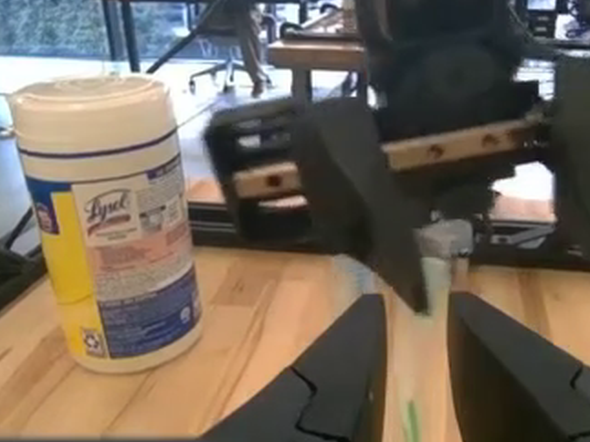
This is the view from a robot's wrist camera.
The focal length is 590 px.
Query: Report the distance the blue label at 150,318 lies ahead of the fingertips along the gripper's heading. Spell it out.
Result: Two hundred ninety-seven millimetres.
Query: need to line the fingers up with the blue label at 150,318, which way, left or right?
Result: Left.
